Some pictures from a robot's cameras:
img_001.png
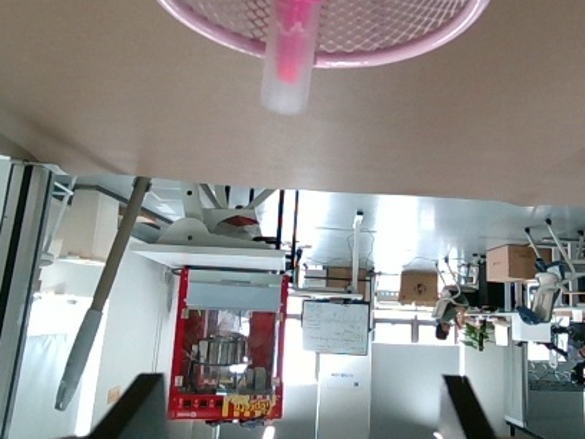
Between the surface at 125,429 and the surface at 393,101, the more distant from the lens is the surface at 393,101.
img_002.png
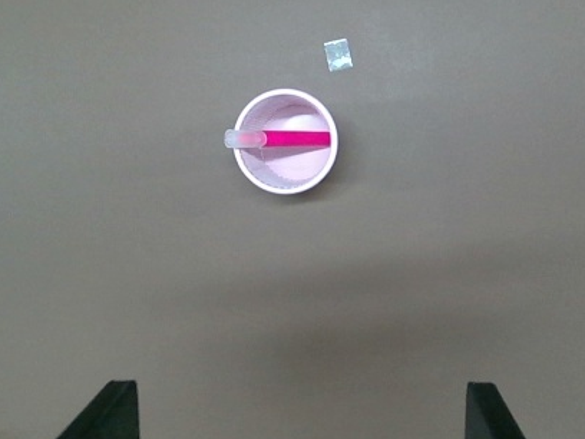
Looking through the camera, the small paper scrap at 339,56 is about 54.9 centimeters away.
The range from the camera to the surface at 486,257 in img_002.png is 56.3 centimeters.
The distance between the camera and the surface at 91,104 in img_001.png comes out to 49.1 centimeters.
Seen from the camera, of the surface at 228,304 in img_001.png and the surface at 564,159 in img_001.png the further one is the surface at 228,304 in img_001.png.
